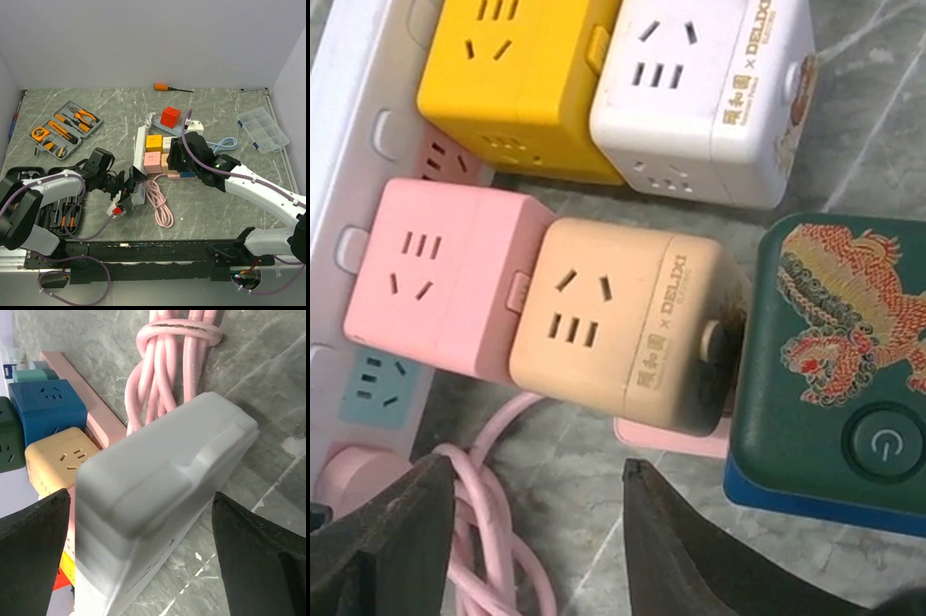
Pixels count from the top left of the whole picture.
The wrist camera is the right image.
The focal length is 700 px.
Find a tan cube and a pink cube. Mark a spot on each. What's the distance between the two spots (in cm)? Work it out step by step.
Tan cube: at (616, 321), depth ≈ 20.5 cm
Pink cube: at (439, 277), depth ≈ 22.3 cm
Difference across the image ≈ 5.7 cm
Depth difference = 22.3 - 20.5 = 1.8 cm
Straight-line distance = √(difference across the image² + depth difference²) = √(5.7² + 1.8²) = 6.0 cm
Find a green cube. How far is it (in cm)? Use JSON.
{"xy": [897, 372], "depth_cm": 13.2}
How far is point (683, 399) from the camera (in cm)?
20.0
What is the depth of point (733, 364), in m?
0.231
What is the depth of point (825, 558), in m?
0.271
